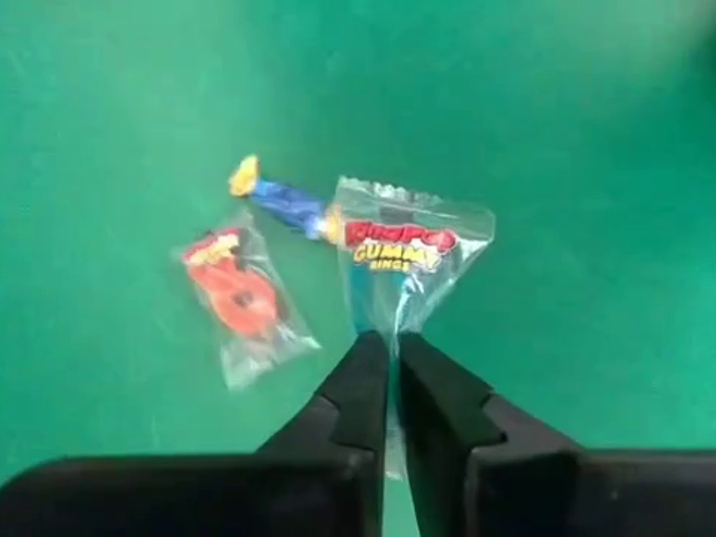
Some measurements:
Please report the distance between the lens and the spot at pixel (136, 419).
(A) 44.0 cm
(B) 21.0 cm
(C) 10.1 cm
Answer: B
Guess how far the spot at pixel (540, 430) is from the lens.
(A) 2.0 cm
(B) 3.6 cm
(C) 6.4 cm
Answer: C
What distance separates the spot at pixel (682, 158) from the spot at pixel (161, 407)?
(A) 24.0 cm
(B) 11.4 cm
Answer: A
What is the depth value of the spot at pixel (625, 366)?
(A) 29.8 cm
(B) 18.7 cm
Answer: B
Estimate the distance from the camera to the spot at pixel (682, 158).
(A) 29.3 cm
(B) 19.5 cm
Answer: B
